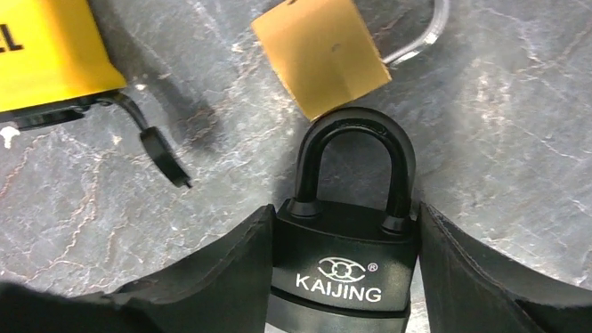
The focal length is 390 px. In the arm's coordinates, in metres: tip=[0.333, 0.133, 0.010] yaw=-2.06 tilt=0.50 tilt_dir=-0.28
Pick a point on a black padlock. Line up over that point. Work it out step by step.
Black padlock: at (345, 245)
Where the gripper would land: (347, 212)
Gap right in the picture ≈ 0.002 m
Gap up in the picture ≈ 0.000 m
Picture right, in the arm's axes = (cos(yaw), sin(yaw)) = (cos(-2.06), sin(-2.06)) = (-0.470, -0.883)
Picture up, in the arm's axes = (-sin(yaw), cos(yaw)) = (0.883, -0.470)
Move = gap right · picture right + gap up · picture up = 0.002 · (-0.470, -0.883) + 0.000 · (0.883, -0.470) = (-0.001, -0.002) m
Goal = tip + move = (0.333, 0.133) + (-0.001, -0.002) = (0.332, 0.131) m
Length of the move = √((-0.001)² + (-0.002)²) = 0.002 m
Lined up to begin with (within 0.02 m)? 0.002 < 0.02, so yes
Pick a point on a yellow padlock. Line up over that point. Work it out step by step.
Yellow padlock: at (329, 65)
Where the gripper would land: (347, 212)
Gap right in the picture ≈ -0.004 m
Gap up in the picture ≈ 0.057 m
Picture right, in the arm's axes = (cos(yaw), sin(yaw)) = (cos(-2.06), sin(-2.06)) = (-0.470, -0.883)
Picture up, in the arm's axes = (-sin(yaw), cos(yaw)) = (0.883, -0.470)
Move = gap right · picture right + gap up · picture up = -0.004 · (-0.470, -0.883) + 0.057 · (0.883, -0.470) = (0.052, -0.023) m
Goal = tip + move = (0.333, 0.133) + (0.052, -0.023) = (0.385, 0.110) m
Length of the move = √(0.052² + (-0.023)²) = 0.057 m
Lined up to begin with (within 0.02 m)? 0.057 ≥ 0.02, so no
